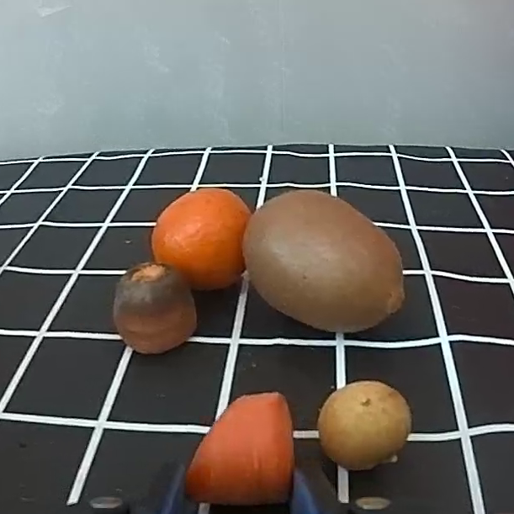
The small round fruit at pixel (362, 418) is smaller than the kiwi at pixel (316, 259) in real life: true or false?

True.

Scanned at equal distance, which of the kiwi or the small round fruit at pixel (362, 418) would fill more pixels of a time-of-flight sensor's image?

The kiwi.

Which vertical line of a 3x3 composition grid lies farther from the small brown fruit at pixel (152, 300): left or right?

Right.

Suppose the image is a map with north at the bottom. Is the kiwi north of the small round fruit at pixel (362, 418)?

No.

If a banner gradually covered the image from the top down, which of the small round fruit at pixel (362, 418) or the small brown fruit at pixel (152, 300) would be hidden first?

The small brown fruit.

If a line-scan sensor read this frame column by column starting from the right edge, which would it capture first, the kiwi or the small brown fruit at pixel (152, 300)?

The kiwi.

